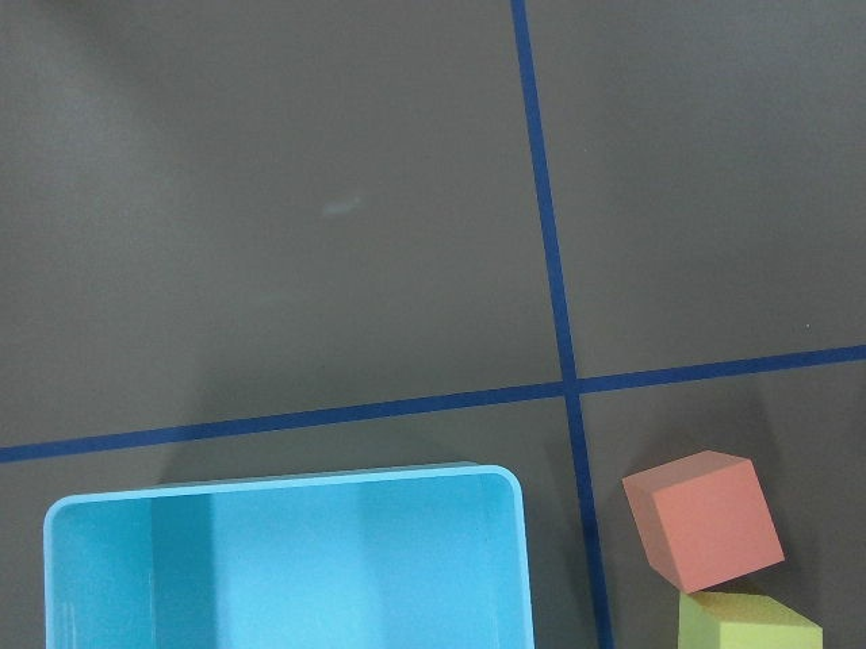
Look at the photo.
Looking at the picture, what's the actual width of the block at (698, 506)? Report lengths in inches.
I'd estimate 3.2 in.
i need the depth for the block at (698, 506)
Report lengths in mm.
It's roughly 364 mm from the lens.
